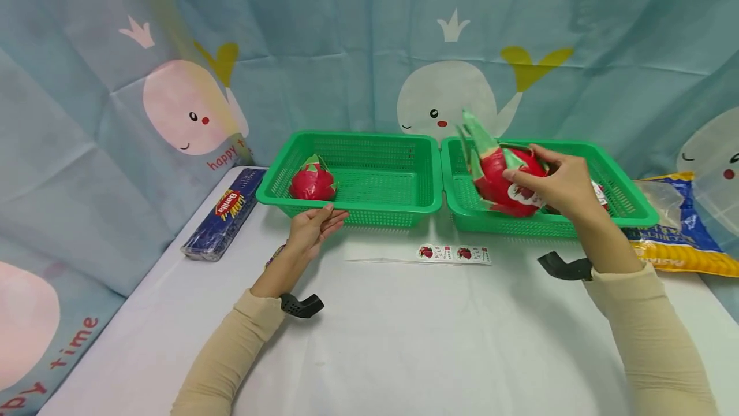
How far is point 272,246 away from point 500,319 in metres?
0.438

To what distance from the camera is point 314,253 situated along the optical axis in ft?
1.418

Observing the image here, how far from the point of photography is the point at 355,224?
1.892 ft

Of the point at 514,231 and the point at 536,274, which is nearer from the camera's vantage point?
the point at 536,274

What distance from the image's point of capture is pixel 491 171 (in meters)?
0.396

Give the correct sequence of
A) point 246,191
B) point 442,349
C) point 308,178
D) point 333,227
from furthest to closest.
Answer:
point 246,191, point 308,178, point 333,227, point 442,349

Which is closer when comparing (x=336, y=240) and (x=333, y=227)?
(x=333, y=227)

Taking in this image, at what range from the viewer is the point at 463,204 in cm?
49.3

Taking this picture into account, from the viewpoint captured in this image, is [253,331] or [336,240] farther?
[336,240]

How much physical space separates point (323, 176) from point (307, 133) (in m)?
0.154

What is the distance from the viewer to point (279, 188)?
55.7 centimetres

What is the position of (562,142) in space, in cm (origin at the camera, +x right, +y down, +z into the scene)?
(41.7, -16.5, 60.4)

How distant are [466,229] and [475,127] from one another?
0.799 ft

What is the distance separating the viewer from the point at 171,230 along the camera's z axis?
1.769ft

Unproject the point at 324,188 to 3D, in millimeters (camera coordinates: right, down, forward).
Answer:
(-108, -45, 549)

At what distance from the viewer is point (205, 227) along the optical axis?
52.9cm

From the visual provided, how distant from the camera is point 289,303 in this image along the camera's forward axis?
1.264 ft

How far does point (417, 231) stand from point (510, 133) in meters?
0.333

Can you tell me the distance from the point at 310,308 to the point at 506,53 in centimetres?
57.9

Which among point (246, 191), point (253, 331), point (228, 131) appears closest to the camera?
point (253, 331)

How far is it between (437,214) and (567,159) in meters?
0.290

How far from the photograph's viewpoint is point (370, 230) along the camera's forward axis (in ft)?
1.853

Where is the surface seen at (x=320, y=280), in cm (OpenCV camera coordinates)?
(-10.2, 14.6, 48.6)
